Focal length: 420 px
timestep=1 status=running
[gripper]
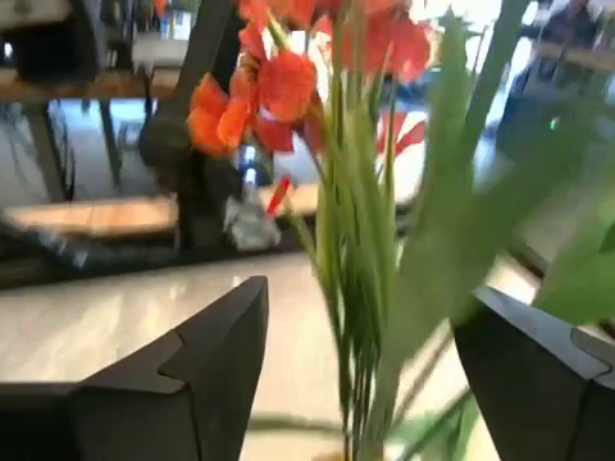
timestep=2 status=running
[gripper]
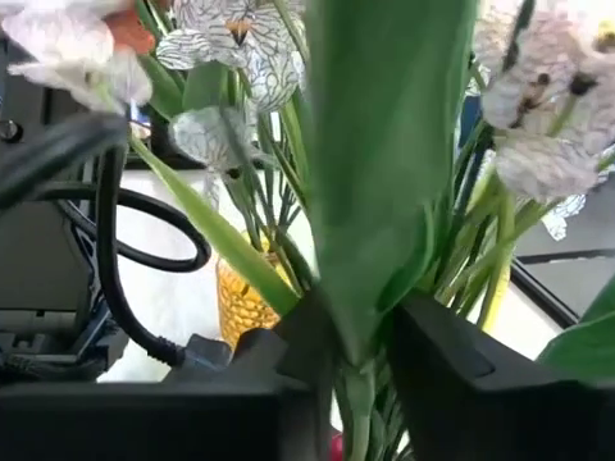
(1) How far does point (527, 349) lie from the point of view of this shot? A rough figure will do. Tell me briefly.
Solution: Around 409 millimetres.
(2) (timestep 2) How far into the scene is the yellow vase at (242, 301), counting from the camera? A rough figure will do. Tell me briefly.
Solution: 308 millimetres, roughly.
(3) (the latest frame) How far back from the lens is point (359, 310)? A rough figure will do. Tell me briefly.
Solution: About 86 millimetres.
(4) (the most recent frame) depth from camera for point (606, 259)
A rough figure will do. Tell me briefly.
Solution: I'd say 2308 millimetres.
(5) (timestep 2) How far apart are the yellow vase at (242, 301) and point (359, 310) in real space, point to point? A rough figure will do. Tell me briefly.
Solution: Roughly 232 millimetres in a straight line.
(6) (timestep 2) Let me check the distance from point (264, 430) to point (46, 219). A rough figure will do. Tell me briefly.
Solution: Roughly 208 millimetres in a straight line.
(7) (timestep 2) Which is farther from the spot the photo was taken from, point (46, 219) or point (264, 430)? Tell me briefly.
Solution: Probably point (46, 219).
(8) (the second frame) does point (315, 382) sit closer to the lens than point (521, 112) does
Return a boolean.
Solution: True
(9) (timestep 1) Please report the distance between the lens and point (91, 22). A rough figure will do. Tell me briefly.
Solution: It's 174 millimetres away.
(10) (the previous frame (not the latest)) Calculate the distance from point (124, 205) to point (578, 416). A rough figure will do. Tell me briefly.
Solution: 611 millimetres
